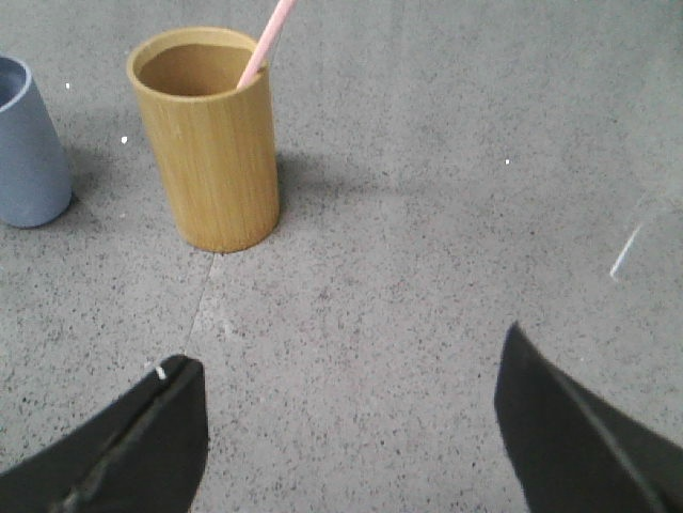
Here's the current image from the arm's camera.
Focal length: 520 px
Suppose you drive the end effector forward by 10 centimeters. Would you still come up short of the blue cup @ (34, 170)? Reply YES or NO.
YES
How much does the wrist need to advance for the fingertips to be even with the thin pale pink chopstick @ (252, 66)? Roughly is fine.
0.22 meters
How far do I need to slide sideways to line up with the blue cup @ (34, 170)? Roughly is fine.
left: 0.21 meters
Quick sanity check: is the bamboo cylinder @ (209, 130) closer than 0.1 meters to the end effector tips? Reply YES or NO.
NO
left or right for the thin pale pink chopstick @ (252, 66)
left
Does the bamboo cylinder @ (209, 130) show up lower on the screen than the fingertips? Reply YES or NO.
NO
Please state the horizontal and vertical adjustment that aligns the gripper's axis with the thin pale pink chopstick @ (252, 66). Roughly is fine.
left: 0.05 meters, up: 0.06 meters
